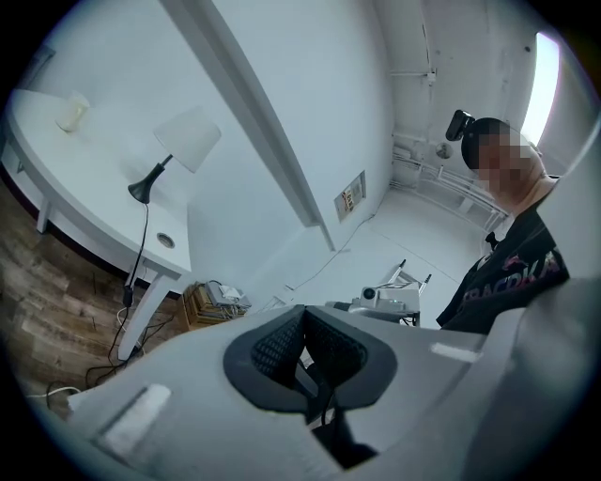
camera to pixel (255, 196) distance pls
In m, please. No need to be exact. Just the number.
0.97
Along the optical axis, what's the offset from pixel (432, 216) to pixel (400, 188)? In m, please. No need to be exact. Just the number.
0.33
Of pixel (256, 148) and pixel (368, 191), which lies nearer to the camera?
pixel (256, 148)
What's the z-distance of pixel (359, 128) from the camera? In m, please. No need to be exact. Just the number.
1.05
What's the distance to pixel (203, 162) from the camera position? In m, please. No need to be exact. Just the number.
0.64
distance from pixel (359, 128) to pixel (368, 191)? In m, please. No need to be exact. Just the number.
0.84
